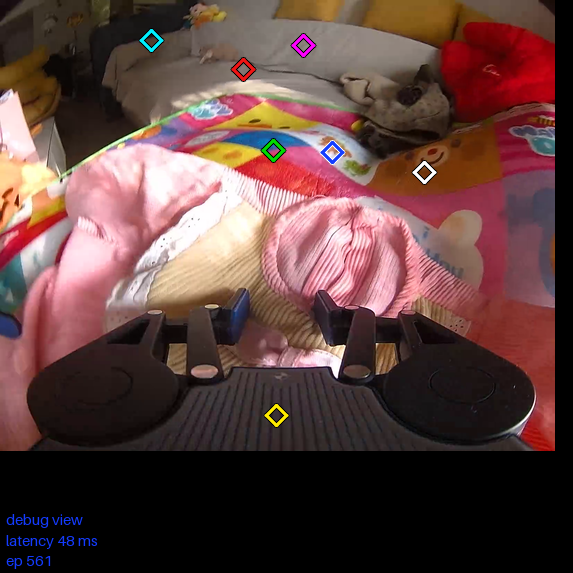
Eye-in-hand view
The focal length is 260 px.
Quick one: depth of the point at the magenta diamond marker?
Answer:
About 955 millimeters.
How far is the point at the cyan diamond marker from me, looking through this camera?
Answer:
1391 millimeters, roughly.
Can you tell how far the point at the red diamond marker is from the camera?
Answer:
Its depth is about 1080 millimeters.
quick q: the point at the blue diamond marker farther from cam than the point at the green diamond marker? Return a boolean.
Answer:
true
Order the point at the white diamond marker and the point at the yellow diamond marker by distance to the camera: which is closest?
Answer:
The point at the yellow diamond marker, it seems.
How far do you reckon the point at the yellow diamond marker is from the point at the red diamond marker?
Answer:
Just about 1354 millimeters.
